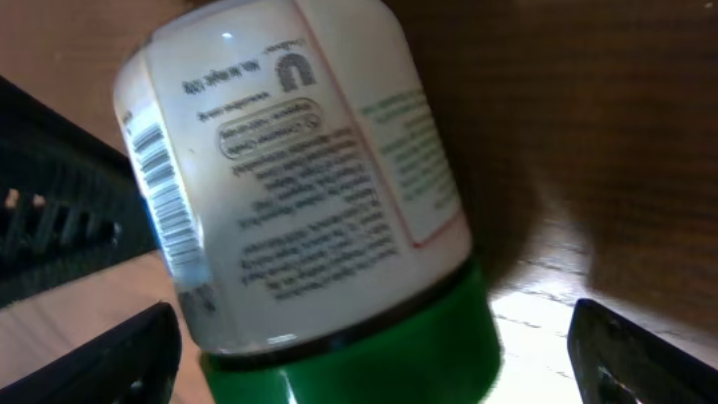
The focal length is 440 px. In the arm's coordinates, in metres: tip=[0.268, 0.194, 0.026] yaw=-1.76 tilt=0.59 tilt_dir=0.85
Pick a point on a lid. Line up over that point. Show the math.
Lid: pixel (411, 376)
Spot straight below the gripper: (365, 341)
Gap right in the image ≈ 0.016 m
Gap up in the image ≈ 0.005 m (measured parallel to the ground, though from here the point appears below the landing spot)
Image right, in the arm's axes = (cos(yaw), sin(yaw)) = (cos(-1.76), sin(-1.76)) = (-0.188, -0.982)
Image up, in the arm's axes = (-sin(yaw), cos(yaw)) = (0.982, -0.188)
Move = gap right · image right + gap up · image up = 0.016 · (-0.188, -0.982) + 0.005 · (0.982, -0.188) = (0.002, -0.017) m
Target = tip + move = (0.268, 0.194) + (0.002, -0.017) = (0.270, 0.177) m
Length of the move = √(0.002² + (-0.017)²) = 0.017 m
Lined up to begin with (within 0.02 m)? 0.017 < 0.02, so yes
